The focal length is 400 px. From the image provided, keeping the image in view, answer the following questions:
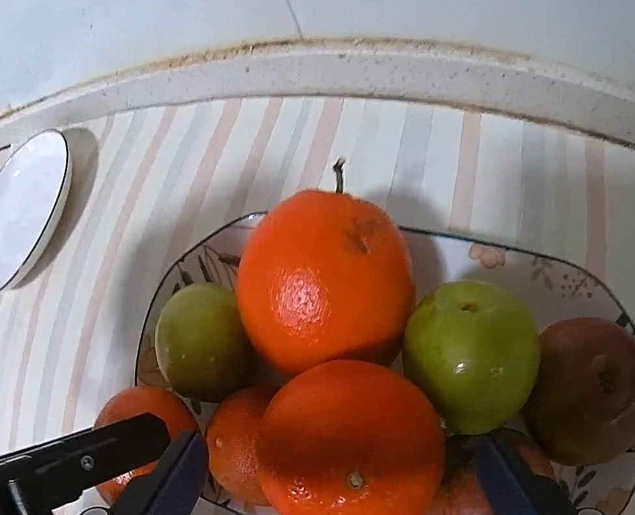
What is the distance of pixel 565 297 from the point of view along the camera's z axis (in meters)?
0.172

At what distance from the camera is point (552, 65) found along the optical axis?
7.77 inches

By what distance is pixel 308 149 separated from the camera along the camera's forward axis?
0.264 meters

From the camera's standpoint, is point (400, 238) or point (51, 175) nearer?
point (400, 238)

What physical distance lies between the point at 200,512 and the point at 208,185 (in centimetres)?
21.6

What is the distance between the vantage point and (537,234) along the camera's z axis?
0.678 ft

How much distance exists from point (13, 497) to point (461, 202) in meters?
0.245

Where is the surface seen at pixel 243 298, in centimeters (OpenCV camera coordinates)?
(-3.0, 1.6, 16.2)

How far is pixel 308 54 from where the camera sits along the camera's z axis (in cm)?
24.4

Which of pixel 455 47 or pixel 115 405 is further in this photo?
pixel 455 47

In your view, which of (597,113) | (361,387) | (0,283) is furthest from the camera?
(0,283)

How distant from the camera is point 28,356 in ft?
0.903

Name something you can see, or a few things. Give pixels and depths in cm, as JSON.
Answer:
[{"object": "flowered plate", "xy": [558, 277], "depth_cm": 17.3}, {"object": "biggest orange", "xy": [324, 284], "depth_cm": 14.2}]

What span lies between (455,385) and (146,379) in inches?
6.60

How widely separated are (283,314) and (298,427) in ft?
0.150

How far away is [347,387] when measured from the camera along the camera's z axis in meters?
0.116

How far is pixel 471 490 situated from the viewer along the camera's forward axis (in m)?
0.112

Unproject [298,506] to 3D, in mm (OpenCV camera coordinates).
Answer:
(-7, 76, 107)
